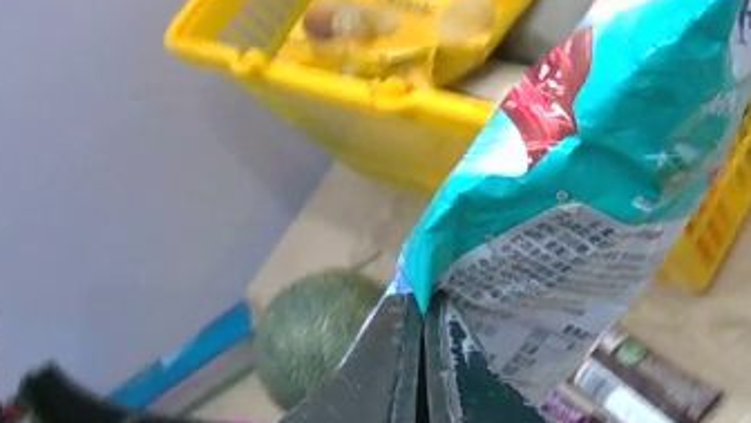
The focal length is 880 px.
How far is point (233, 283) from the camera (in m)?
0.900
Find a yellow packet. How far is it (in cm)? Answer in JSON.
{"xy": [421, 5], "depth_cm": 69.0}
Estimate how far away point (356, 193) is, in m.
0.865
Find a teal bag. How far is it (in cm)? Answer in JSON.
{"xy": [564, 207], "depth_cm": 12.9}
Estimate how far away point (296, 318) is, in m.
0.629
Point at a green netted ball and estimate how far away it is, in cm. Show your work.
Pixel: (307, 325)
Edges: (268, 391), (343, 269)
Apparent span = sqrt((343 - 268)^2 + (391 - 269)^2) = 143 px
Actual span: about 10.3 cm
Distance from the camera = focal length * actual span / apparent span = 880 * 10.3 / 143 = 63.4 cm
